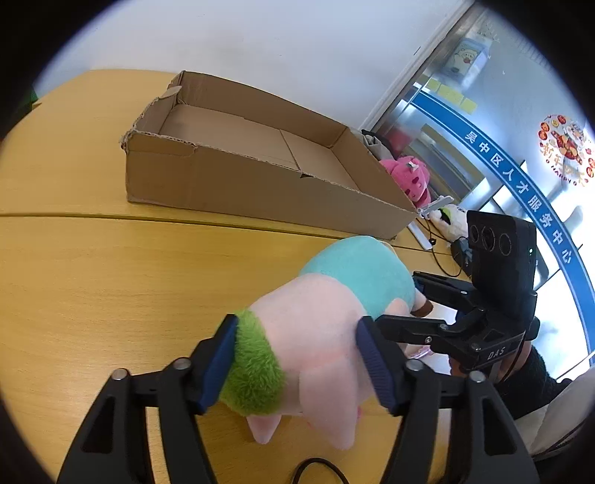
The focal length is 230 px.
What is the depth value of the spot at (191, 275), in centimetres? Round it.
About 18 cm.
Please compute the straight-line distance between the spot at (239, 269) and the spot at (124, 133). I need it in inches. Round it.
About 12 in.
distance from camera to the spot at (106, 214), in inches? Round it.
About 6 in.
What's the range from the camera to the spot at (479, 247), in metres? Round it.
About 0.16 m.
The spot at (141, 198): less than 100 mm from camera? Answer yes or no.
No.
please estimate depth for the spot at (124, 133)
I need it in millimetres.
About 237 mm.
